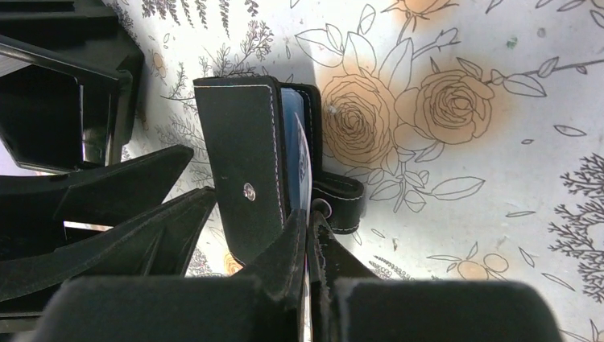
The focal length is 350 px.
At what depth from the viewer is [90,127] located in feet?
0.804

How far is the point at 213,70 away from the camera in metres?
0.197

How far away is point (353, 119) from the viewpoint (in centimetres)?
14.7

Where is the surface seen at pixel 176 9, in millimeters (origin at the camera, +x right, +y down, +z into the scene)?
(-71, -91, 198)

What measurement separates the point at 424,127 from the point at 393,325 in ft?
0.356

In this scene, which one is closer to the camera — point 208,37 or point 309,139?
point 309,139

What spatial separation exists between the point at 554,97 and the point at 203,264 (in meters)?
0.280

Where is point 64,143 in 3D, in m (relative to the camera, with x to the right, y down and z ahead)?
(-0.190, -0.022, 0.281)

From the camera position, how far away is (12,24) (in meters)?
0.192

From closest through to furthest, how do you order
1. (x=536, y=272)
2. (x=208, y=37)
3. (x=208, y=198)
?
1. (x=536, y=272)
2. (x=208, y=37)
3. (x=208, y=198)

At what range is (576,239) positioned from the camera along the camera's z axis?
10.8 centimetres

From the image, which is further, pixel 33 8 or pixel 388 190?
pixel 33 8

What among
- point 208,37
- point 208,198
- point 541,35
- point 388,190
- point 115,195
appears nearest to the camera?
point 541,35

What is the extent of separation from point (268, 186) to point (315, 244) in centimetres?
5.8

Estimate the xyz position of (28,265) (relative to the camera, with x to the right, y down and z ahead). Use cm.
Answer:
(-13.0, 4.5, 16.7)

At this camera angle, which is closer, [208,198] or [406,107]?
[406,107]

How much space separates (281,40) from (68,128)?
0.227 m

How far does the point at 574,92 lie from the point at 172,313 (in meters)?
0.114

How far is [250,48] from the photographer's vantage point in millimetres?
172

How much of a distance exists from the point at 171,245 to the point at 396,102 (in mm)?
154

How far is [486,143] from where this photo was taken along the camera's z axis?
11.5cm

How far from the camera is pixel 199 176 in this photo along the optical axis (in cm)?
25.2

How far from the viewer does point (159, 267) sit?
8.22 inches
